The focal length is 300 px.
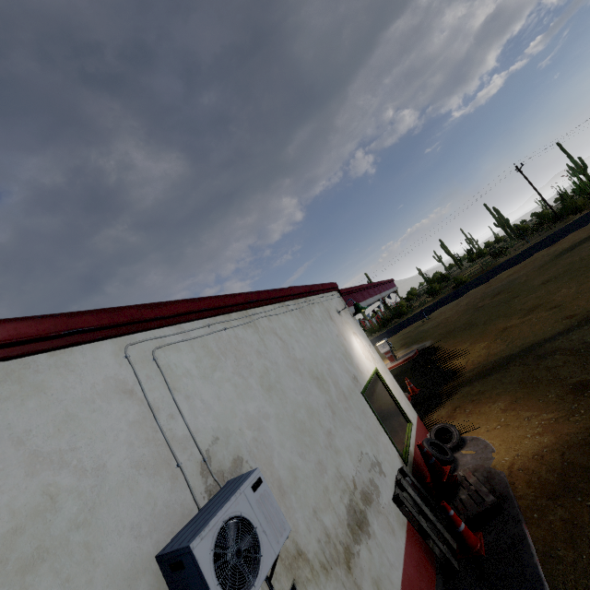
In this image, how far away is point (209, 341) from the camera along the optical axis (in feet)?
11.3

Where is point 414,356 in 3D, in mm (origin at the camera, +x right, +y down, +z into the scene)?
(7215, 3705, 17828)

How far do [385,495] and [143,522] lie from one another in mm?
3829

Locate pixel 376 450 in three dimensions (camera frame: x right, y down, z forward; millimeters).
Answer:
(1414, 2692, 5113)

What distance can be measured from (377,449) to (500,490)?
7.49 feet

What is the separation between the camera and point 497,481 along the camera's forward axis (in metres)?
5.41

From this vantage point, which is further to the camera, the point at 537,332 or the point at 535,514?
the point at 537,332

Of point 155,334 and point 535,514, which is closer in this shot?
point 155,334

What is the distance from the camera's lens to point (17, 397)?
1.86 m

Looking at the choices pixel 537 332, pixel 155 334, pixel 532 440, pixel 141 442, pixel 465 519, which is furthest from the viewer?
pixel 537 332

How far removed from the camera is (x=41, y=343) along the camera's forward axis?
6.81 ft

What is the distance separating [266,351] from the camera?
4219 mm

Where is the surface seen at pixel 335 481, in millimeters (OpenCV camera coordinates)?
(515, 2399, 3791)

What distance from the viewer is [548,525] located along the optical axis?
13.8 ft

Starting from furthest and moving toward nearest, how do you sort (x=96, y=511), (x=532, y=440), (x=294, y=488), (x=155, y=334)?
1. (x=532, y=440)
2. (x=294, y=488)
3. (x=155, y=334)
4. (x=96, y=511)

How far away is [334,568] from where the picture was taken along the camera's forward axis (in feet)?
9.91

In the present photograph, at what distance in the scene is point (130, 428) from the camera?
7.44ft

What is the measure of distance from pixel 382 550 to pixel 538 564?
2034 millimetres

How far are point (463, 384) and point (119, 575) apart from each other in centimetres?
1094

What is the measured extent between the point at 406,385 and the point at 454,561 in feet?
32.0

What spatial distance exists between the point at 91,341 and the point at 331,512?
3.16 m

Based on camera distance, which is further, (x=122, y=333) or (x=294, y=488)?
(x=294, y=488)

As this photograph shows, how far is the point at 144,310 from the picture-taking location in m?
2.87
